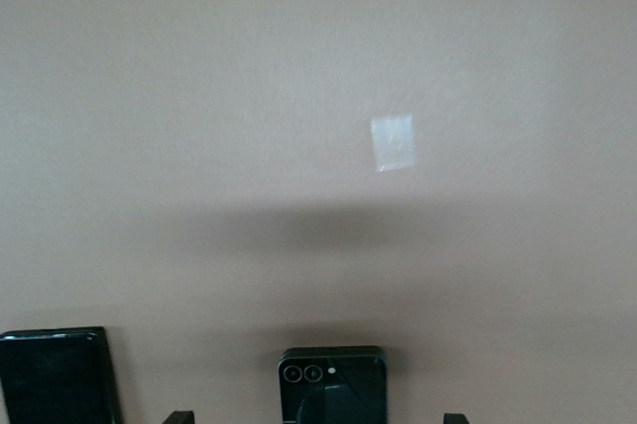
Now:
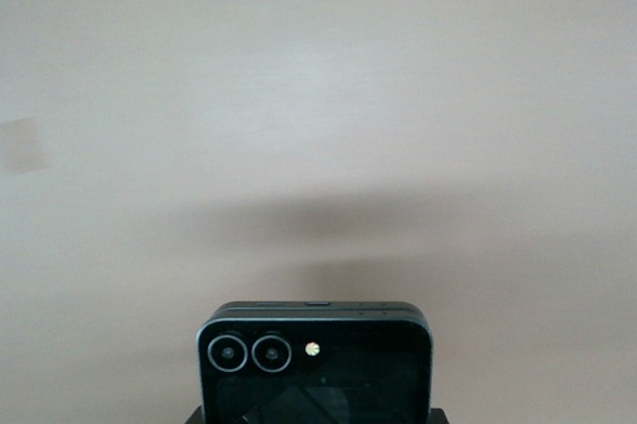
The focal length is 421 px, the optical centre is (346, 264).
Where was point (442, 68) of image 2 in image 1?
out of view
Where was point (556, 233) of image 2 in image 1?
out of view
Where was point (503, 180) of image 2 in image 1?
out of view
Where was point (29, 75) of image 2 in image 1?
[418, 72]
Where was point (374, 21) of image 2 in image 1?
out of view
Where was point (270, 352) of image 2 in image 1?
moved
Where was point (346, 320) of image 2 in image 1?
moved
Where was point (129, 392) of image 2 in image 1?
[424, 394]
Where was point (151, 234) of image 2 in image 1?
[489, 237]
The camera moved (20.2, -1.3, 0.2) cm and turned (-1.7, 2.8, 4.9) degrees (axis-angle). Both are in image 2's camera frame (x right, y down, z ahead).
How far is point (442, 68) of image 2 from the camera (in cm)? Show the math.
Match in image 1: out of view, so can't triangulate
Estimated depth ≈ 25.5 cm
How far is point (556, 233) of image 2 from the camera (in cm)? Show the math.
Match in image 1: out of view, so can't triangulate
Estimated depth ≈ 28.9 cm
